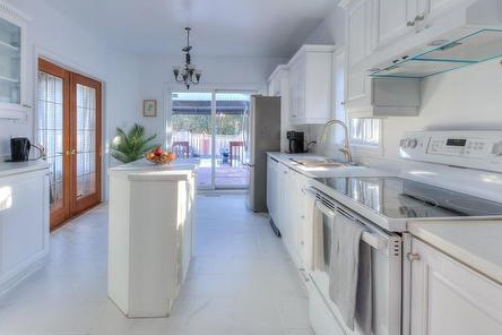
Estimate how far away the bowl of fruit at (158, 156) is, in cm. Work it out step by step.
Endpoints: (149, 152), (172, 162)
Real span ~ 20.0 cm
Span in the image = sqrt((172 - 149)**2 + (162 - 152)**2) = 25 px
Focal length ~ 300 px
Depth = focal length * real span / span in the image = 300 * 20.0 / 25 = 240.0 cm
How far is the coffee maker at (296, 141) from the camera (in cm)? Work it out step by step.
Endpoints: (295, 130), (295, 153)
Real span ~ 31.9 cm
Span in the image = 153 - 130 = 23 px
Depth = focal length * real span / span in the image = 300 * 31.9 / 23 = 416.1 cm
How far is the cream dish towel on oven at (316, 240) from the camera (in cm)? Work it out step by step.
Endpoints: (317, 202), (316, 270)
Real span ~ 38.2 cm
Span in the image = sqrt((317 - 316)**2 + (270 - 202)**2) = 68 px
Depth = focal length * real span / span in the image = 300 * 38.2 / 68 = 168.5 cm
